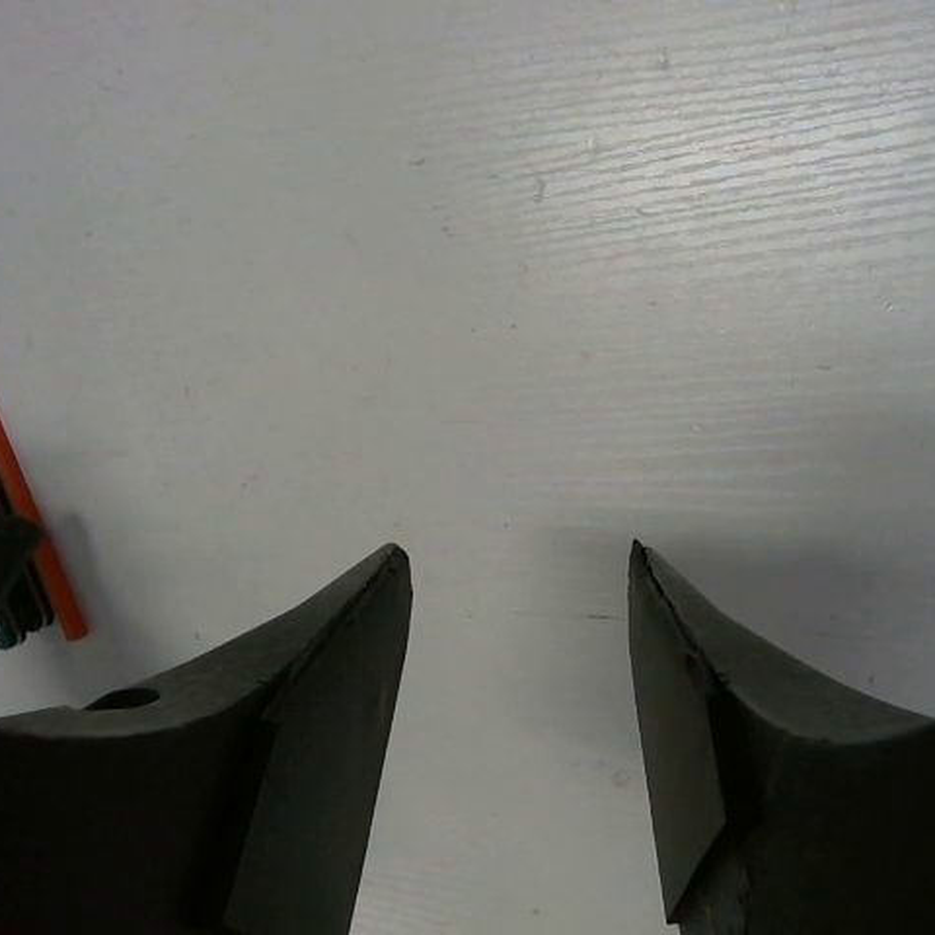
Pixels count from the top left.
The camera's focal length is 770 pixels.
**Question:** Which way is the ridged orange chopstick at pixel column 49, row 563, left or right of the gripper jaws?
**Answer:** Left.

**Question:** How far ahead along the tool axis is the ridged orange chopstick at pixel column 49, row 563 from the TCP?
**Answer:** About 9.3 cm.

